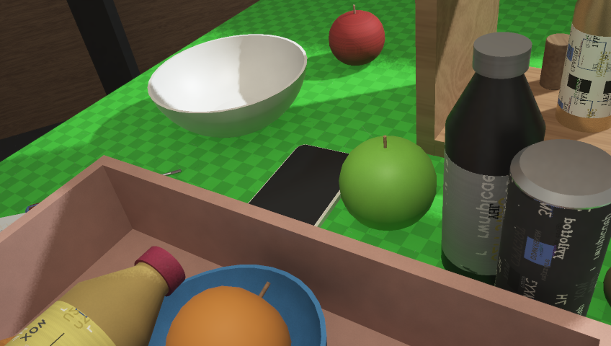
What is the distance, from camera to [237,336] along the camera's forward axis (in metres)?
0.260

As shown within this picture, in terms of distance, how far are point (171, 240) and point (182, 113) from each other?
0.426ft

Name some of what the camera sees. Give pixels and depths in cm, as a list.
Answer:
- cylinder [553,60]: 50.6 cm
- bottle [485,153]: 30.2 cm
- bowl [230,84]: 63.5 cm
- can [556,223]: 25.4 cm

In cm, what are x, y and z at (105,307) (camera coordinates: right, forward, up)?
(-10.6, 28.2, -7.1)

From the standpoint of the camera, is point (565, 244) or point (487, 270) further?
point (487, 270)

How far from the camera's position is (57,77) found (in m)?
2.300

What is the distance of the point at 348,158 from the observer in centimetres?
41.4

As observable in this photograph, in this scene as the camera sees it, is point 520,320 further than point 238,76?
No

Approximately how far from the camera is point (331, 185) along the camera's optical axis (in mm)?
471

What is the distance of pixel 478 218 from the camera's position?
33.4 cm

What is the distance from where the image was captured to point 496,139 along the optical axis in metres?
0.298

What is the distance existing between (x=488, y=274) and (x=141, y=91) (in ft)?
1.619

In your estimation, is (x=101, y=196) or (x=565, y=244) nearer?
(x=565, y=244)

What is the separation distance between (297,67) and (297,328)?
333 millimetres

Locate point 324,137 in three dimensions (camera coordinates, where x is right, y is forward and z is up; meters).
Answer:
(0.020, 0.545, 0.037)

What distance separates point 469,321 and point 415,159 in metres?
0.135

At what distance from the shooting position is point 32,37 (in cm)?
217.7

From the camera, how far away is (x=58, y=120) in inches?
94.66
